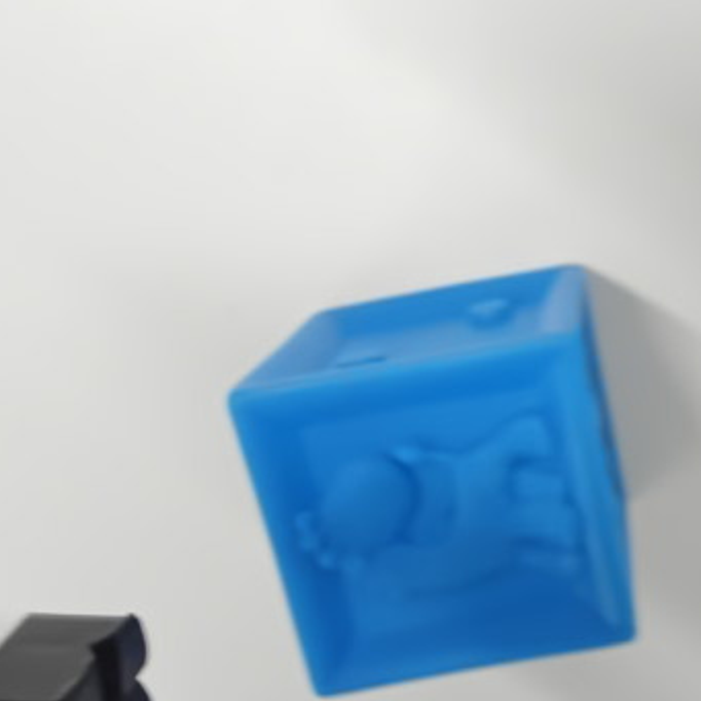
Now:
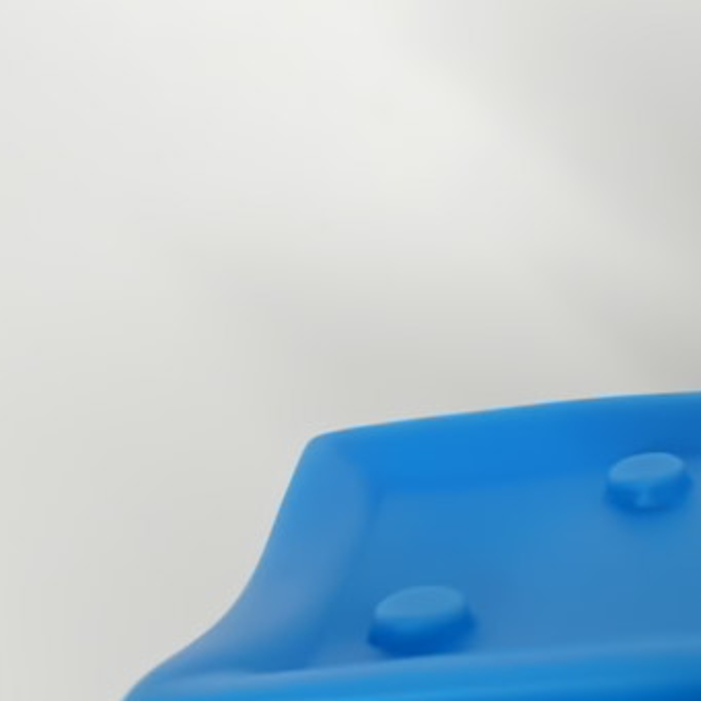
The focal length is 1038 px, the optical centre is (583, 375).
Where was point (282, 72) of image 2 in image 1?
[165, 130]
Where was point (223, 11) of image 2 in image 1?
[88, 61]
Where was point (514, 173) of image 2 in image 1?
[452, 233]
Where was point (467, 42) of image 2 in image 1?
[384, 80]
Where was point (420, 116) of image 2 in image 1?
[334, 172]
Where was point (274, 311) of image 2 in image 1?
[179, 410]
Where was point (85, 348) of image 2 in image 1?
out of view
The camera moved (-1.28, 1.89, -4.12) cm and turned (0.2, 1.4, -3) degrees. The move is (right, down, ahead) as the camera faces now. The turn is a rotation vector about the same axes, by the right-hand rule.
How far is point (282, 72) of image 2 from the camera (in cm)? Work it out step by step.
In image 1: (165, 130)
Lens distortion: small
Corrected for the turn = (165, 130) rotated by (-0.2, -1.4, 3) degrees = (149, 109)
Shift in x = 149 − 282 = -133 px
Pixels from centre = 149 − 583 = -434 px
Depth = (focal length × move right − pixels from centre × move ahead) ÷ shift = (1038 × (-1.28) − (-434) × (-4.12)) ÷ (-133) = (-1328.64 − 1788.08) ÷ (-133) = -3116.72 ÷ (-133) = 23.4 cm
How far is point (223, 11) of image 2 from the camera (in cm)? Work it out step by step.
In image 1: (88, 61)
Lens distortion: small
Corrected for the turn = (88, 61) rotated by (-0.2, -1.4, 3) degrees = (74, 35)
Shift in x = 74 − 223 = -149 px
Pixels from centre = 74 − 583 = -509 px
Depth = (focal length × move right − pixels from centre × move ahead) ÷ shift = (1038 × (-1.28) − (-509) × (-4.12)) ÷ (-149) = (-1328.64 − 2097.08) ÷ (-149) = -3425.72 ÷ (-149) = 23.0 cm
